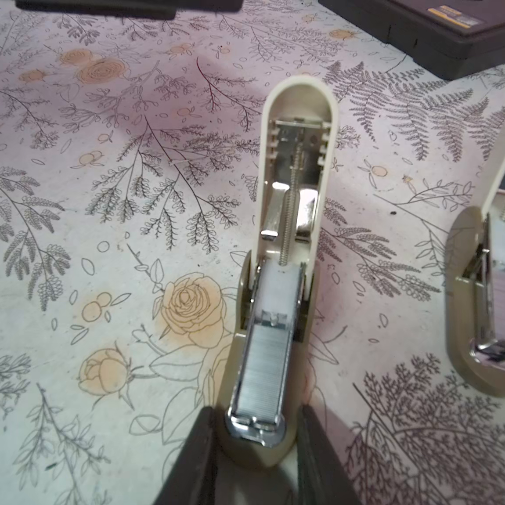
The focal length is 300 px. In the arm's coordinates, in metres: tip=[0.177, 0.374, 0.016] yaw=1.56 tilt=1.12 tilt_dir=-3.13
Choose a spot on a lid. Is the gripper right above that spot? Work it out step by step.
Lid: at (300, 89)
Going straight down, the gripper lands at: (255, 428)
Gap right in the picture ≈ 0.015 m
Gap up in the picture ≈ 0.066 m
Picture right, in the arm's axes = (cos(yaw), sin(yaw)) = (cos(1.56), sin(1.56)) = (0.011, 1.000)
Picture up, in the arm's axes = (-sin(yaw), cos(yaw)) = (-1.000, 0.011)
Move = gap right × picture right + gap up × picture up = 0.015 × (0.011, 1.000) + 0.066 × (-1.000, 0.011) = (-0.066, 0.016) m
Goal = tip + move = (0.177, 0.374) + (-0.066, 0.016) = (0.111, 0.390) m
Length of the move = √((-0.066)² + 0.016²) = 0.068 m
Lined up (within 0.02 m)? 0.068 ≥ 0.02, so no
